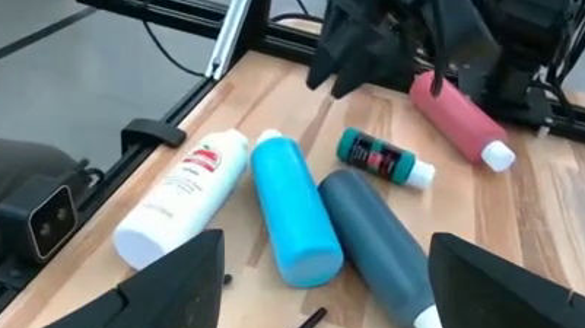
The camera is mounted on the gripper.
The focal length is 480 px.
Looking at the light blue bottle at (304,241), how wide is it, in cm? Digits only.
5
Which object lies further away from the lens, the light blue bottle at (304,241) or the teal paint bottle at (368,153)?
teal paint bottle
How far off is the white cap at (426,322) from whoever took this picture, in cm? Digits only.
32
